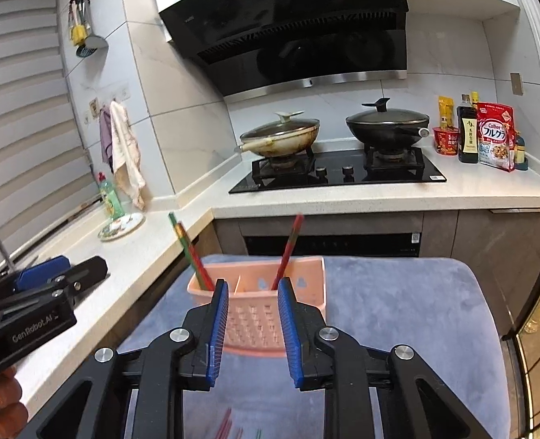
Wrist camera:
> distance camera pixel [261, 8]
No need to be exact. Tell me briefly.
Roughly 0.65 m from the viewpoint.
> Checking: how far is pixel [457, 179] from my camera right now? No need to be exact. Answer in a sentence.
It's roughly 0.65 m from the lens.
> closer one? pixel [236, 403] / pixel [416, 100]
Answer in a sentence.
I'd say pixel [236, 403].
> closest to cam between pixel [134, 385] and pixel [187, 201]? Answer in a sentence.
Pixel [134, 385] is nearer.
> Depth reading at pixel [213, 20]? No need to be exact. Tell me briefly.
0.71 m from the camera.
